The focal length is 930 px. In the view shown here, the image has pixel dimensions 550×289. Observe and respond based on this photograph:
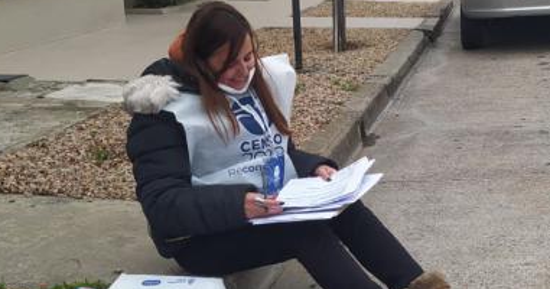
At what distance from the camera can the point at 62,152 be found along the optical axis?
5319 mm

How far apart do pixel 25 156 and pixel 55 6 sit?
473 centimetres

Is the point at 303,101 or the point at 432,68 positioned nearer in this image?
the point at 303,101

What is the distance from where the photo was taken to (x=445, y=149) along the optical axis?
18.6 ft

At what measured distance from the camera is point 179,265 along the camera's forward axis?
342 centimetres

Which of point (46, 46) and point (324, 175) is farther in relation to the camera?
point (46, 46)

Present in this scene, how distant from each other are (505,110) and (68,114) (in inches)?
120

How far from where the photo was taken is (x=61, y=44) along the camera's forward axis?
373 inches

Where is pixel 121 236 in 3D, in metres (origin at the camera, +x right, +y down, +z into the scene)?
(-0.64, 0.39, 4.02)

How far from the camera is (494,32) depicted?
1035 centimetres

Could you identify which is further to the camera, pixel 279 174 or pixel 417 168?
pixel 417 168

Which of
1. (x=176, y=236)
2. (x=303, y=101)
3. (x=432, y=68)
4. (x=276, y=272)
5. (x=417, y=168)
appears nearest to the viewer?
(x=176, y=236)

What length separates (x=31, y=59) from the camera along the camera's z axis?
8448 mm

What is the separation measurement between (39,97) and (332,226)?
4116 mm

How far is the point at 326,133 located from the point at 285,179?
2226 mm

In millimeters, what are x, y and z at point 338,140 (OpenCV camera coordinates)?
(375, -21, 5465)

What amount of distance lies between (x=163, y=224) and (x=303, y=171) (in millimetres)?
628

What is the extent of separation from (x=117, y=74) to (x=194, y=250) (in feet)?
15.7

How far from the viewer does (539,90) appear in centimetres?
715

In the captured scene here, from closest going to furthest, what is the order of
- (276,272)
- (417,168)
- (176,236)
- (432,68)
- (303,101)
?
(176,236) < (276,272) < (417,168) < (303,101) < (432,68)

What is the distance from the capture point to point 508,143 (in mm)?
5667

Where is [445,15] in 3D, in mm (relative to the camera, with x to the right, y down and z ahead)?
(2325, -1764, 12500)

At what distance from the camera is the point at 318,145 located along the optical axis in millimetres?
5297
